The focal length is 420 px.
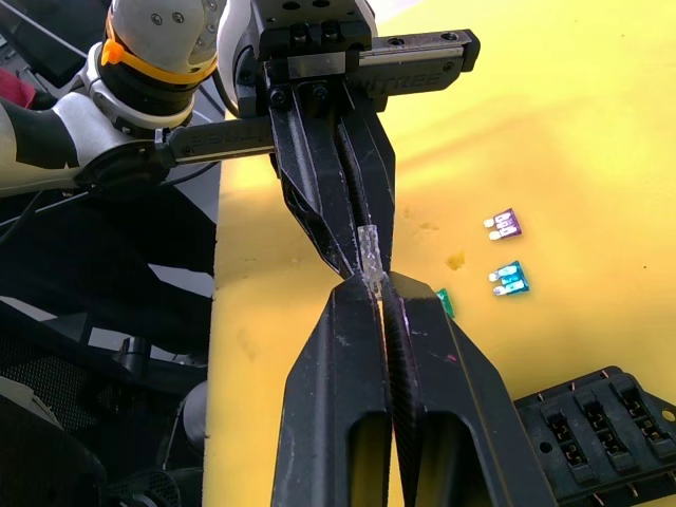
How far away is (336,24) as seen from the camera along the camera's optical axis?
0.13 meters

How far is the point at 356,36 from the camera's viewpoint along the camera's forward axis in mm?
125

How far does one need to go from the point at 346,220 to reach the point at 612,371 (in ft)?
0.52

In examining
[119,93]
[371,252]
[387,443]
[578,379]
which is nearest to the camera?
[387,443]

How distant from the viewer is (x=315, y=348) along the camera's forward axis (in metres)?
0.07

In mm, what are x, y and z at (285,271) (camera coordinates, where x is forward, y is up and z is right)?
(309, -14, -37)

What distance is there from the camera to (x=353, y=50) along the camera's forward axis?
13.0 centimetres

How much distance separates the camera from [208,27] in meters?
0.21

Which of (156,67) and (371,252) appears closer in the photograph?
(371,252)

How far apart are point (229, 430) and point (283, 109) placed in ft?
0.68

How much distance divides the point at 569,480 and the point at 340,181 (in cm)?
14.7

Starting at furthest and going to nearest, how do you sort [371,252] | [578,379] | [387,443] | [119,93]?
1. [119,93]
2. [578,379]
3. [371,252]
4. [387,443]

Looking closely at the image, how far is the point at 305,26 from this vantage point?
12.6 cm

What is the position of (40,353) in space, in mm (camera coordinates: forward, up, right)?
(497, -122, -357)

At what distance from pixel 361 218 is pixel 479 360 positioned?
0.06m

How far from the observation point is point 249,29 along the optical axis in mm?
142

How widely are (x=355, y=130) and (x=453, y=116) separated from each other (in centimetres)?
22.6

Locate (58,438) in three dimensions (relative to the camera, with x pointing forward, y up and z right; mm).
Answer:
(246, -112, -166)

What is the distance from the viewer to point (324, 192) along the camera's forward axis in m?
0.11

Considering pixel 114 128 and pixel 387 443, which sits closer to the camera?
pixel 387 443

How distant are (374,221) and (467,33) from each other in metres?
0.09

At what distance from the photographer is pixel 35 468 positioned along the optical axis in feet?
0.72

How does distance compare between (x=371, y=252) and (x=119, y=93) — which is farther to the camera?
(x=119, y=93)
